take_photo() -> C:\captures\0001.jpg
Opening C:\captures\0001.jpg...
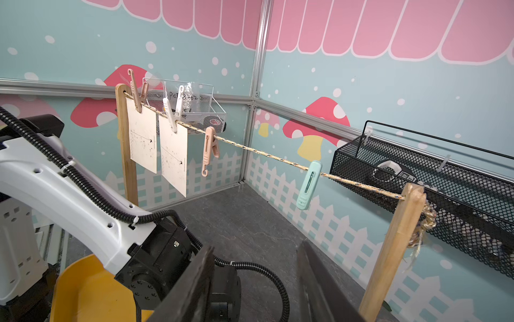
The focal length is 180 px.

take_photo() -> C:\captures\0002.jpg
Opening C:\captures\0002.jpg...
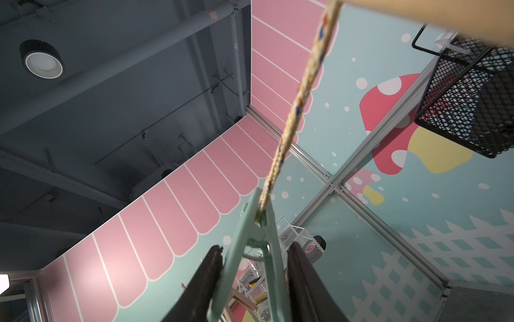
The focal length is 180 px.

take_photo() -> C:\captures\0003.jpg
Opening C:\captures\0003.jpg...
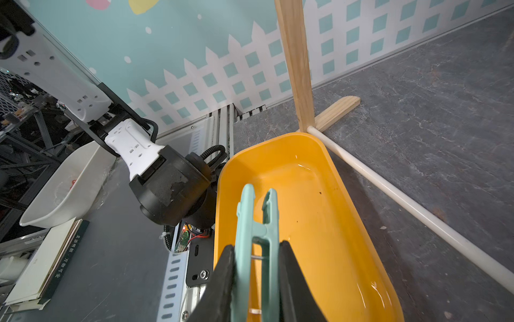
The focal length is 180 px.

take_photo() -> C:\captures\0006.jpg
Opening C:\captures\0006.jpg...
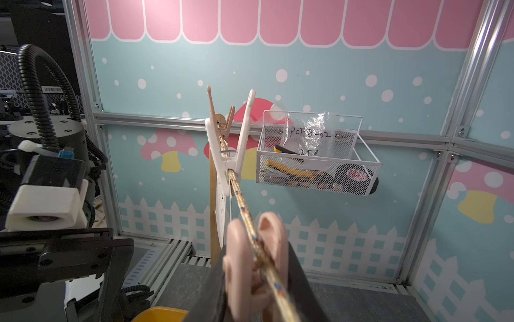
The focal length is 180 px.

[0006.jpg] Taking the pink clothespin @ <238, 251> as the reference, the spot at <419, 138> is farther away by 40.8 centimetres.
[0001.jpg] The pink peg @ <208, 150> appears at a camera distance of 29.4 centimetres.
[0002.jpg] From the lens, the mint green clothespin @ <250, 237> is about 8.6 centimetres away.
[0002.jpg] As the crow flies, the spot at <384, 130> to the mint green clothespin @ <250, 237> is 46.9 centimetres.
